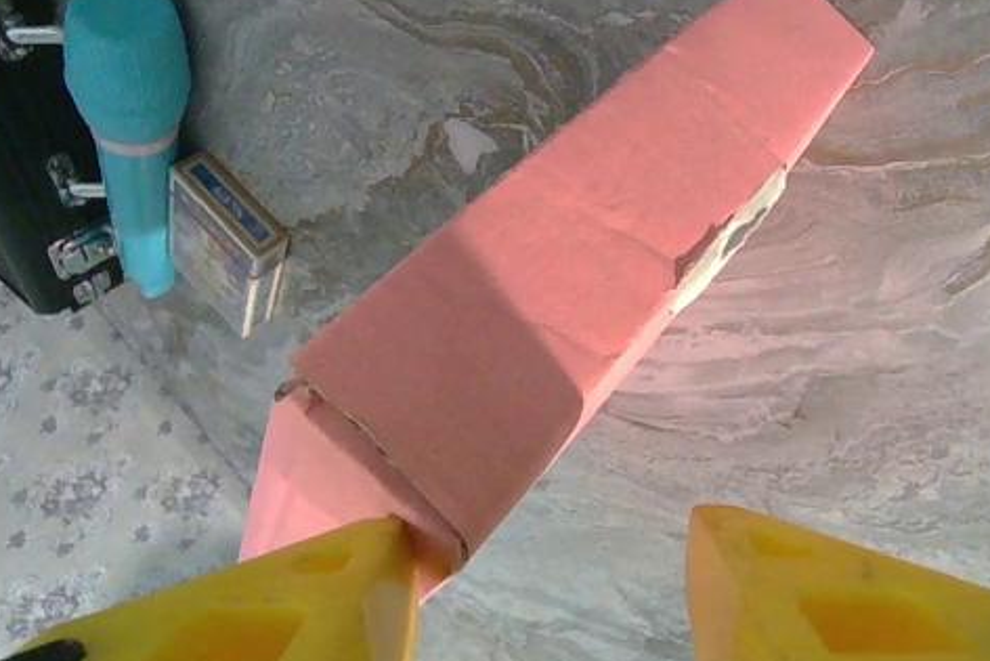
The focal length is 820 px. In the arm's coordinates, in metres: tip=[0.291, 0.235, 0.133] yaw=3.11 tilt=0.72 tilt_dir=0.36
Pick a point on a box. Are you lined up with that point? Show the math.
Box: at (433, 401)
Where the gripper would land, going straight down: (922, 115)
Gap right in the picture ≈ -0.016 m
Gap up in the picture ≈ 0.014 m (measured in the arm's xy plane; from this camera angle, the point appears below the landing spot)
Picture right, in the arm's axes = (cos(yaw), sin(yaw)) = (cos(3.11), sin(3.11)) = (-1.000, 0.032)
Picture up, in the arm's axes = (-sin(yaw), cos(yaw)) = (-0.032, -1.000)
Move = gap right * picture right + gap up * picture up = -0.016 * (-1.000, 0.032) + 0.014 * (-0.032, -1.000) = (0.016, -0.015) m
Goal = tip + move = (0.291, 0.235) + (0.016, -0.015) = (0.307, 0.220) m
Distance to move = sqrt(0.016^2 + (-0.015)^2) = 0.022 m
Lined up (within 0.02 m)? 0.022 >= 0.02, so no
